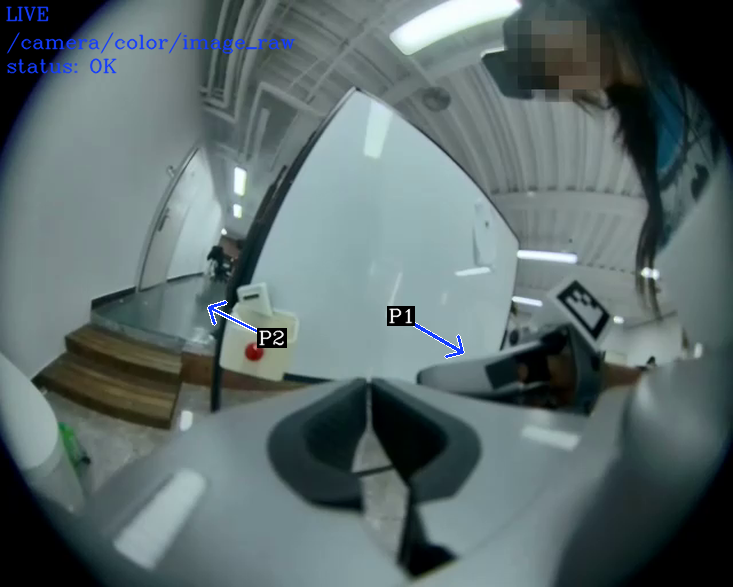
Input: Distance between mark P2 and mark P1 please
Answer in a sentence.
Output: The distance separating mark P2 and mark P1 is roughly 314.8 centimeters.
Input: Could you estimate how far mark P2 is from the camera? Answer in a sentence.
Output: As far as I can tell, mark P2 is 207.7 centimeters from the camera.
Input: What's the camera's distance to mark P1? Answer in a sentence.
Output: As far as I can tell, mark P1 is 64.1 centimeters from the camera.
